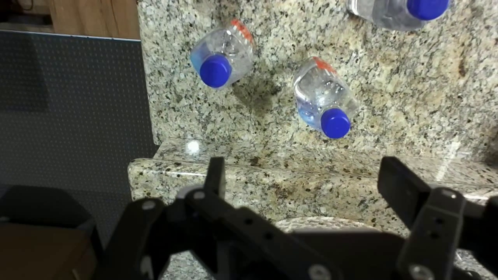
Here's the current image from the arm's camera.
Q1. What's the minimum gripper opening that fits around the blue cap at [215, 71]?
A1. It's about 3.3 centimeters across.

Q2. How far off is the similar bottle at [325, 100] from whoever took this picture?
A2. That's 33.5 centimeters.

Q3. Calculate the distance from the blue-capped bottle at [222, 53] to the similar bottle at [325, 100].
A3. approx 13.1 centimeters

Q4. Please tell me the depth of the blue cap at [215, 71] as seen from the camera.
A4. Roughly 28.9 centimeters from the viewpoint.

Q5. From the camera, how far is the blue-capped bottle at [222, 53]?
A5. Roughly 30.9 centimeters from the viewpoint.

